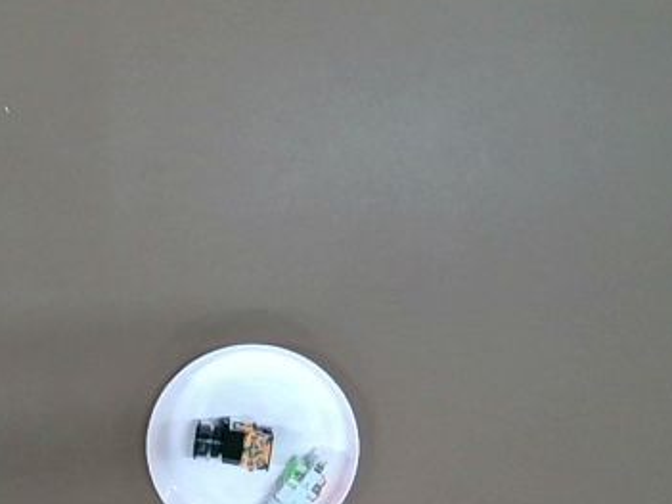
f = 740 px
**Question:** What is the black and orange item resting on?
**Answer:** The black and orange item is resting on a round white plate.

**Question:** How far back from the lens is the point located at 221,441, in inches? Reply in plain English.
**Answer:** Close to 23.9 inches.

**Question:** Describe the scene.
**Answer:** A round white plate sits on a plain grey-brown surface, near the bottom of the view. It holds two small parts, one black and orange and the other pale with green and red areas. The rest of the surface is almost empty.

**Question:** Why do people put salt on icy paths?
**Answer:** To melt the ice

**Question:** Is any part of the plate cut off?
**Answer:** Yes, its lower edge runs past the bottom of the photo.

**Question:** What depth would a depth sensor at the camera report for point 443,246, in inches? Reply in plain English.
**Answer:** It's roughly 25.5 inches from the lens.

